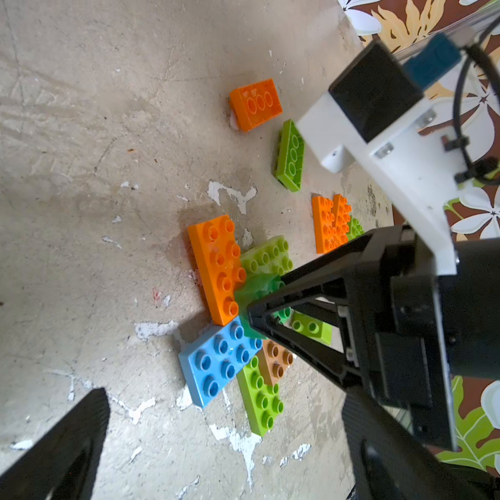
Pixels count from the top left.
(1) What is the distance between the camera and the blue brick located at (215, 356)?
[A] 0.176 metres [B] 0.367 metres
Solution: A
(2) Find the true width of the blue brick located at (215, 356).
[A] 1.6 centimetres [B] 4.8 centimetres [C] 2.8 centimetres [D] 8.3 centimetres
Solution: B
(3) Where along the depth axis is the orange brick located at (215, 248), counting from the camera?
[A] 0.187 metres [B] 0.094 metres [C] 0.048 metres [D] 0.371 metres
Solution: A
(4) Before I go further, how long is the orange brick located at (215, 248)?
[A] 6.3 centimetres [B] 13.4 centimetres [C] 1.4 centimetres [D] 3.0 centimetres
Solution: A
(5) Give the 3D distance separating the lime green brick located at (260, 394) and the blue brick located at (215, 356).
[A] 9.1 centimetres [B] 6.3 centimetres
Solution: B
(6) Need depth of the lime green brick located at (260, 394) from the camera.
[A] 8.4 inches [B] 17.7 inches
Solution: A
